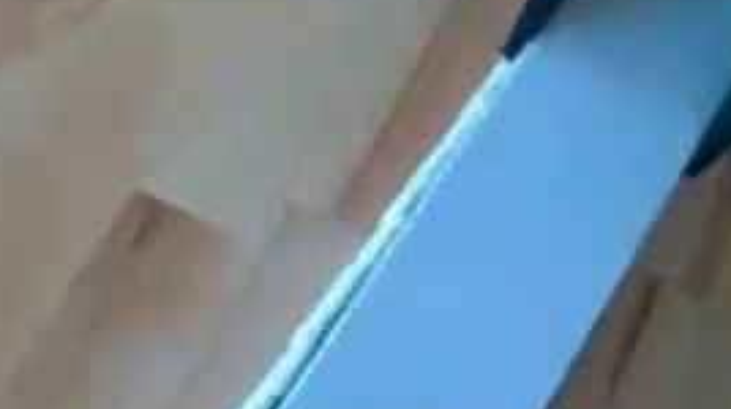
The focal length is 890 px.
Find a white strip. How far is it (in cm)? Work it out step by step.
Pixel: (454, 342)
Edges: (421, 208), (590, 323)
Span in pixels = sqrt((590 - 421)**2 + (323 - 208)**2) = 204 px
Physical span ~ 4.8 cm
Distance = focal length * physical span / span in pixels = 890 * 4.8 / 204 = 20.9 cm
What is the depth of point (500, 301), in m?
0.204
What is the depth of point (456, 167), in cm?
21.2
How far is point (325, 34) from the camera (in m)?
0.303
